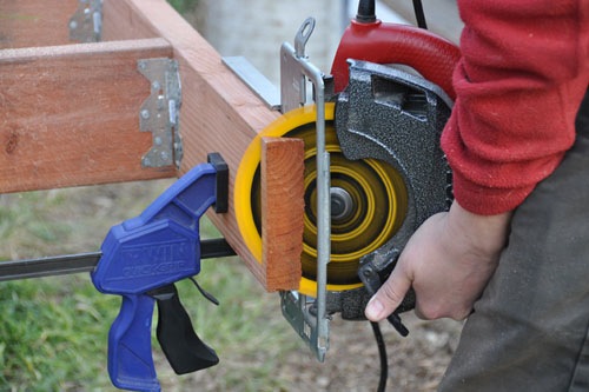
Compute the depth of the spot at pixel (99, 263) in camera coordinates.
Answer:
~140.3 cm.
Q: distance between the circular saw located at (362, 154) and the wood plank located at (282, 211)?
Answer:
~9.0 cm.
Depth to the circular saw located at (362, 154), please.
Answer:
~135.0 cm.
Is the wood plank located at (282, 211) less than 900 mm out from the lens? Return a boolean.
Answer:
False
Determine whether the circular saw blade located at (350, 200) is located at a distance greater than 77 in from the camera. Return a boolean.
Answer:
False
